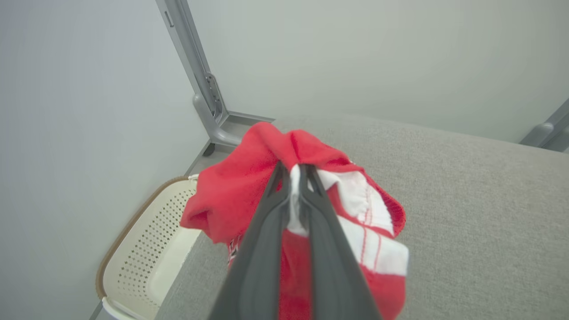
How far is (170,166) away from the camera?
603mm

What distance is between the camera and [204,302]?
20.9 cm

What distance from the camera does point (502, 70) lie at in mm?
454

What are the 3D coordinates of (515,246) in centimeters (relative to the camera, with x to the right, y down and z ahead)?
(23.7, 9.6, 20.8)

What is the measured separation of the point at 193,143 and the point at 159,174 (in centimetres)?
15.0

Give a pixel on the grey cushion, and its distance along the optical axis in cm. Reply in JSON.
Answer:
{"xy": [466, 213], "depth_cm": 23.6}

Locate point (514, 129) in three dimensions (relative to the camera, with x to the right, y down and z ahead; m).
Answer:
(0.598, -0.062, 0.535)

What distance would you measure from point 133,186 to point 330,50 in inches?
23.05

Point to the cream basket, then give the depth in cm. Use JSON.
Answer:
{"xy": [147, 248], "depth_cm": 47.4}

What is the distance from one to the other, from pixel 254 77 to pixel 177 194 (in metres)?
0.415

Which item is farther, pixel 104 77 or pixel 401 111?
pixel 401 111

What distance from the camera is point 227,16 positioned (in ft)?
1.879

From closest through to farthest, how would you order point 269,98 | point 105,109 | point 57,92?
point 57,92
point 105,109
point 269,98

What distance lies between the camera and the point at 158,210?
0.505 metres

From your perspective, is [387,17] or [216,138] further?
[216,138]

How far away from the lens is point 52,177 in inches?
13.42

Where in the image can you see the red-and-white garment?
(230, 195)

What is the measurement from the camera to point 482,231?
22.1cm

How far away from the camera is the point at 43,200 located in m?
0.333

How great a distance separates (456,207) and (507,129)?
0.505 metres
